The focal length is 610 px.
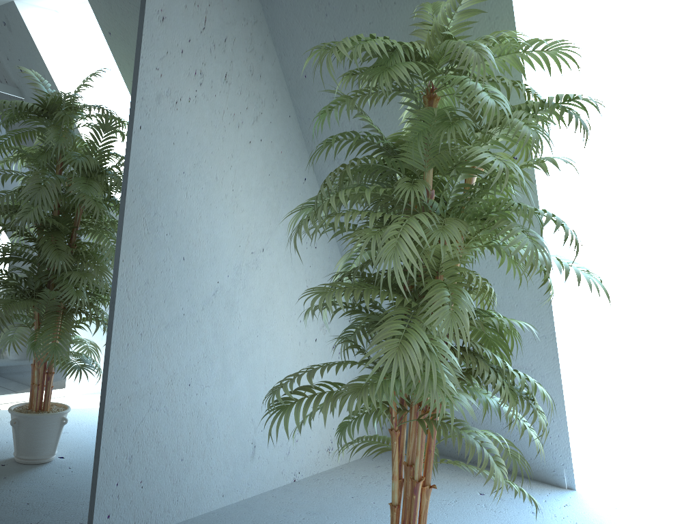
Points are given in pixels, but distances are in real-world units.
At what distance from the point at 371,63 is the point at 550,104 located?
112 centimetres

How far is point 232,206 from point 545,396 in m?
1.52

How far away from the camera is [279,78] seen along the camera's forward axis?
281 cm

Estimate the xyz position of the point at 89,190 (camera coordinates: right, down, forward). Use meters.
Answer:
(-0.89, -0.25, 2.08)

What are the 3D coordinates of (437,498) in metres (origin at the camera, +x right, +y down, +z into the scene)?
(0.44, 1.19, 3.04)

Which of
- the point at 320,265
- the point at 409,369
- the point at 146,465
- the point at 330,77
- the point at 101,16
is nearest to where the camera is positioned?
the point at 409,369

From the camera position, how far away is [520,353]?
3013 mm

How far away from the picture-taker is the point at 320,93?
2.78 metres

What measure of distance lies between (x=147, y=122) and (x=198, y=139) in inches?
9.7

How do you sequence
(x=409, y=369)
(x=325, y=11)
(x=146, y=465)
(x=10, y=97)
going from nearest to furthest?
(x=409, y=369) < (x=10, y=97) < (x=146, y=465) < (x=325, y=11)

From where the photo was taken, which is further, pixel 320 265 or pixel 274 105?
pixel 320 265

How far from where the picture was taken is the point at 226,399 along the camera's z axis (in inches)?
105

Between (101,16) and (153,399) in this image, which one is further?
(153,399)

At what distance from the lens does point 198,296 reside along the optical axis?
8.16 ft

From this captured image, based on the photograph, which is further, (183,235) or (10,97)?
(183,235)

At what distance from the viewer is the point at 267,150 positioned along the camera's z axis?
278 centimetres

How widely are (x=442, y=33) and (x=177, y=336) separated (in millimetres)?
1500

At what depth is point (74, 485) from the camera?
6.90ft

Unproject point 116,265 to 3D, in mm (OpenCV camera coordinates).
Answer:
(-842, 14, 2186)

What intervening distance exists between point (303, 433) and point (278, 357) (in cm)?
48

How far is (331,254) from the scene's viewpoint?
10.6 feet

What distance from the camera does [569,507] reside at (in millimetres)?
3086

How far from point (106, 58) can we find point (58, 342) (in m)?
0.99
